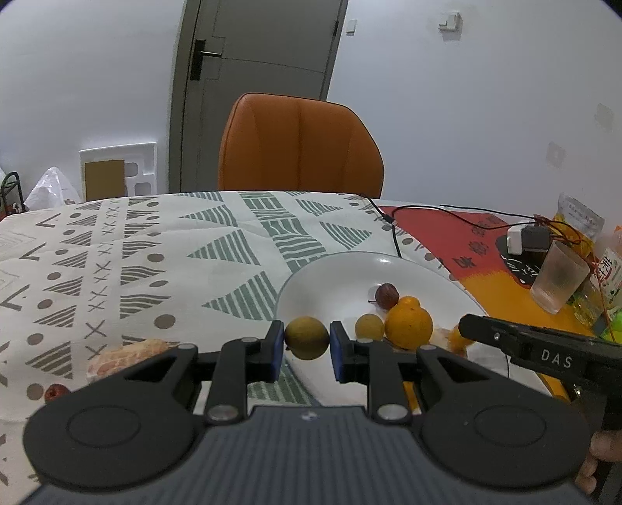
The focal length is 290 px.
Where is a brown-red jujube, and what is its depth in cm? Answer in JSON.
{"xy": [388, 296], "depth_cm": 26.5}
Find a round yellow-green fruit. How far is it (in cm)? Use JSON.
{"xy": [307, 330], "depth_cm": 13.5}
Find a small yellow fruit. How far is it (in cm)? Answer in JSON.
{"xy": [369, 327], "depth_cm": 22.6}
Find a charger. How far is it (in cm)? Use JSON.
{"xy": [525, 241], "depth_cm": 46.9}
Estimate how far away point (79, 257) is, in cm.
24.7
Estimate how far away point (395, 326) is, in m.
0.224
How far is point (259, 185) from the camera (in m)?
0.643
